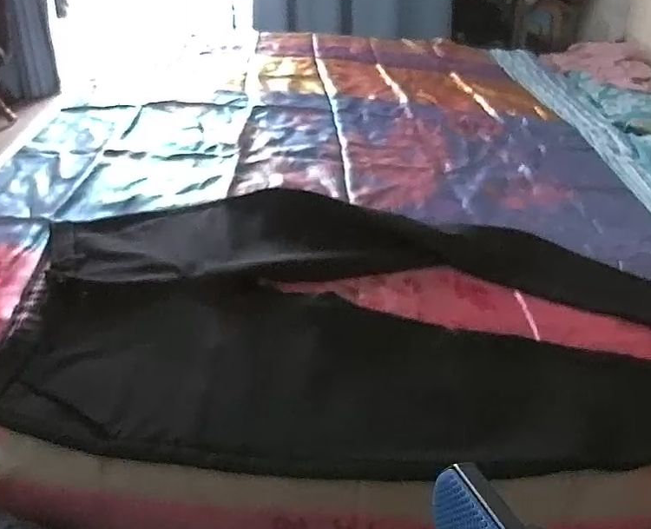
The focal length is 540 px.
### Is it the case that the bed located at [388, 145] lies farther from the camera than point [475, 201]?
yes

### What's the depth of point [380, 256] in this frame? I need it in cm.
About 66.1 centimetres from the camera.

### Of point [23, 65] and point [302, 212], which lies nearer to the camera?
That would be point [302, 212].

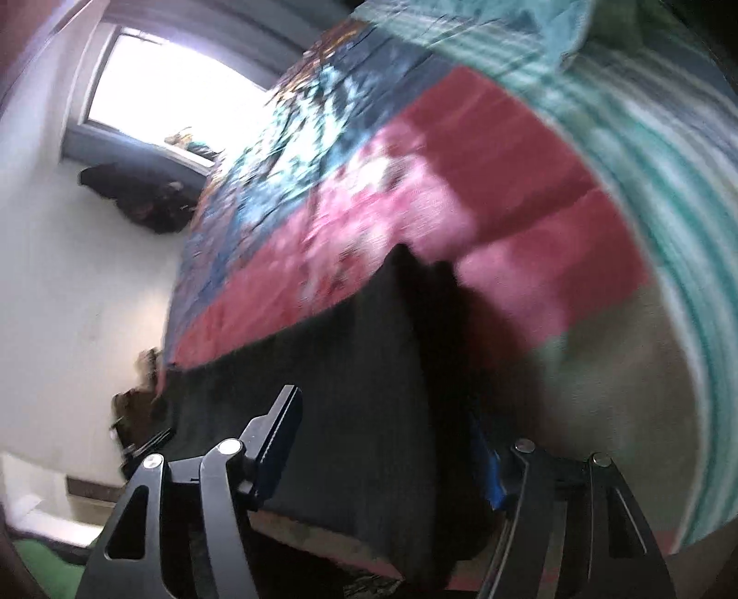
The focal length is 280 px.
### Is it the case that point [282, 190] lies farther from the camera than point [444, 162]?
yes

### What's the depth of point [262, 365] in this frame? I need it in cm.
About 21.7 centimetres from the camera.

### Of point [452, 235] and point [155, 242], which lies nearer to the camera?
That would be point [452, 235].

